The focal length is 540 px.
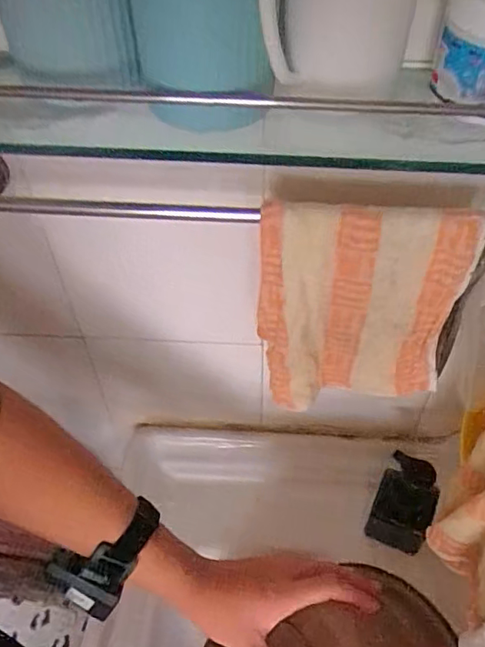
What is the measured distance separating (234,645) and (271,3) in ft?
1.533

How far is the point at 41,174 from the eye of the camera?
463 millimetres

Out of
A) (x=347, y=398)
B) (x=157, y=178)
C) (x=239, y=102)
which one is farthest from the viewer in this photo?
(x=347, y=398)

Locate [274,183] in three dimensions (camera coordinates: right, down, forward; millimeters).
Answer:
(26, -114, 448)

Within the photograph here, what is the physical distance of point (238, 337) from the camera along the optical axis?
1.939ft

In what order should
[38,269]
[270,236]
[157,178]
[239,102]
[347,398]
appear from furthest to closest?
[347,398] > [38,269] > [157,178] > [270,236] > [239,102]

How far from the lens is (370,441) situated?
2.267ft

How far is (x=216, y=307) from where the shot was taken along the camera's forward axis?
1.844ft

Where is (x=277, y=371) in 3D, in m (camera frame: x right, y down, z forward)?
(0.032, 0.043, 0.476)

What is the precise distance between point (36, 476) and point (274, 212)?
26.7 centimetres

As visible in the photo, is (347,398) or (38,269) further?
(347,398)

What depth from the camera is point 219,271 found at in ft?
1.705

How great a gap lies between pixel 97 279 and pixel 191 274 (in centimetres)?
9.7

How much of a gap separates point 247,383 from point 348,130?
377 millimetres

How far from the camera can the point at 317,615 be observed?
0.460 m

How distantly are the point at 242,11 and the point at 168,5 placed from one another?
0.138ft

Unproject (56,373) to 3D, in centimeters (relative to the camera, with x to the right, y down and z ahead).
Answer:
(-22.5, 6.2, 66.3)

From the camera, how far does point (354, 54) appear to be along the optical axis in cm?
34.7

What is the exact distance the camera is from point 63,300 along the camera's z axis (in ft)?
1.886

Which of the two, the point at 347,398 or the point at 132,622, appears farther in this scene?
the point at 347,398

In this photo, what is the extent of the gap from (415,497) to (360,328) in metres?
0.238

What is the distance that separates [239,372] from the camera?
635mm

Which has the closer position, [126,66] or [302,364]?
[126,66]
